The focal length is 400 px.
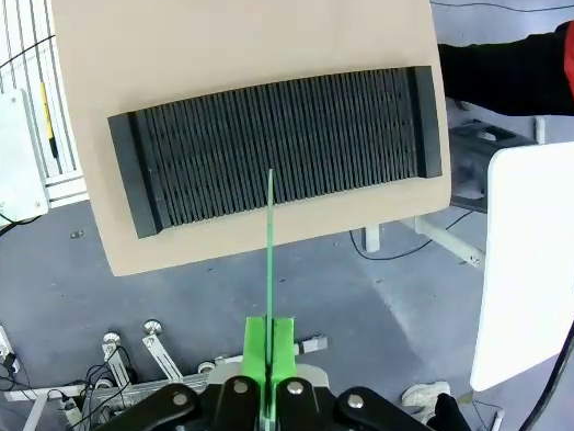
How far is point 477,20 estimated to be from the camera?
147.6cm

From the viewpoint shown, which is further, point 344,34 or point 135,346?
point 135,346

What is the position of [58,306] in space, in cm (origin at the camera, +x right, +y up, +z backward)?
(-98.7, -38.8, -146.3)

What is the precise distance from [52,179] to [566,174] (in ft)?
3.582

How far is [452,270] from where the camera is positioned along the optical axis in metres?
1.820

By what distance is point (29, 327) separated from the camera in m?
1.452

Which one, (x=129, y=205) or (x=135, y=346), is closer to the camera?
(x=129, y=205)

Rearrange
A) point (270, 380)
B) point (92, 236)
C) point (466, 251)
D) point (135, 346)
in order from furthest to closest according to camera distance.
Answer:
point (135, 346)
point (92, 236)
point (466, 251)
point (270, 380)

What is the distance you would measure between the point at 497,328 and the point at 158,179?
80.1 centimetres

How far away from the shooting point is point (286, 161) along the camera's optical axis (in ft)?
1.882

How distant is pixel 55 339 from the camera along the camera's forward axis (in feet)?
4.897

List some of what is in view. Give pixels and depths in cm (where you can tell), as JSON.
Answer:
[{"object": "long black rack", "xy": [349, 140], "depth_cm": 58.4}, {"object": "BCB", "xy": [271, 245]}]

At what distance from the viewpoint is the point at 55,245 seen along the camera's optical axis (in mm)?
1401

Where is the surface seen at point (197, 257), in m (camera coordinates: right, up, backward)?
(-0.141, -0.065, -0.604)

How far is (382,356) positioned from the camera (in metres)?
1.869

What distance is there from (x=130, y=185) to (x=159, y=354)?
1.187m

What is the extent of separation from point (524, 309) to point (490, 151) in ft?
2.060

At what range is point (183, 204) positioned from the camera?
0.560m
